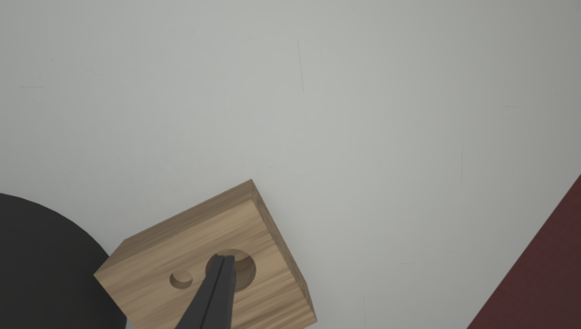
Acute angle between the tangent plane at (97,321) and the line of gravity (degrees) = 4
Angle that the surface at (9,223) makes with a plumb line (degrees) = 6
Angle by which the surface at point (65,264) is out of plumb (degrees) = 5
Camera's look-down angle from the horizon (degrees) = 74
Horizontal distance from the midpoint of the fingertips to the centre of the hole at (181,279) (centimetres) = 7.6
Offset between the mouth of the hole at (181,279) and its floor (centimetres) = 0.8
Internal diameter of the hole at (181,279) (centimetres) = 1.5
